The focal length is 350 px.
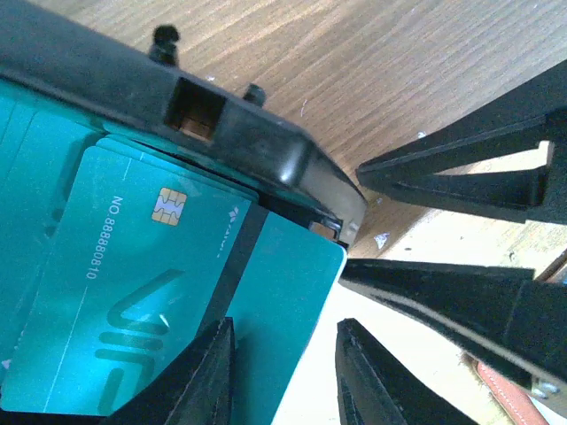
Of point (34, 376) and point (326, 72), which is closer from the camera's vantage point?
point (34, 376)

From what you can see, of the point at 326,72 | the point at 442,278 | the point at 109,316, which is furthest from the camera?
the point at 326,72

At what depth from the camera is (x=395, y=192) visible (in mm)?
135

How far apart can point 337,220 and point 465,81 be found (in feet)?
0.329

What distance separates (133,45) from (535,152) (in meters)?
0.175

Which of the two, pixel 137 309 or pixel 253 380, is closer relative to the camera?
pixel 253 380

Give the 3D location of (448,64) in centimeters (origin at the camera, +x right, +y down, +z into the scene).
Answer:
(6.8, -6.3, 14.2)

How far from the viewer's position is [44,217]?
0.328 feet

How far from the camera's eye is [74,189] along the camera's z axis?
9.8 centimetres

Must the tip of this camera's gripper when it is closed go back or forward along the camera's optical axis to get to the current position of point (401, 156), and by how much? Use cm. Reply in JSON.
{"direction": "forward", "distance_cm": 2.2}

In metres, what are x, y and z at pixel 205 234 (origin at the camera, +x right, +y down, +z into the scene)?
(-0.024, 0.006, 0.111)

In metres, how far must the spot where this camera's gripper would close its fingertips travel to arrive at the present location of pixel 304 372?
0.062

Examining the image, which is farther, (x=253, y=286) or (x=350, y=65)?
(x=350, y=65)

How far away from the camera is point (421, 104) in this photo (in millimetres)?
142

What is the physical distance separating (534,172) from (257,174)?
0.392 feet

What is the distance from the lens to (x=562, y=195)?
0.356 feet

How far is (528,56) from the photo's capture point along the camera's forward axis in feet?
0.494

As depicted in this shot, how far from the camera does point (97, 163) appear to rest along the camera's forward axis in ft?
0.320

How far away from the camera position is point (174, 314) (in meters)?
0.115

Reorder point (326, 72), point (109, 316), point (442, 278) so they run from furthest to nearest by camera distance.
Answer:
1. point (326, 72)
2. point (109, 316)
3. point (442, 278)

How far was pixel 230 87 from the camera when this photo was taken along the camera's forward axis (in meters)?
0.122

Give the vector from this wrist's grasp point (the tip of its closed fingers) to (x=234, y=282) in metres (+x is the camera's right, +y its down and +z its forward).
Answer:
(-0.016, -0.013, 0.015)

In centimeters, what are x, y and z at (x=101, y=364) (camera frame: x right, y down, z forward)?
(-5.7, 4.7, 10.9)

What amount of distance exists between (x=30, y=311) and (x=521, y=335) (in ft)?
0.417

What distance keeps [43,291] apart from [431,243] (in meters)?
0.146

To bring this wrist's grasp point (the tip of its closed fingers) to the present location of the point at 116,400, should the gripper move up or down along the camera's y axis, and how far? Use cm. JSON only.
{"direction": "down", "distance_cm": 2.5}

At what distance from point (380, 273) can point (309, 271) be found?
2.4cm
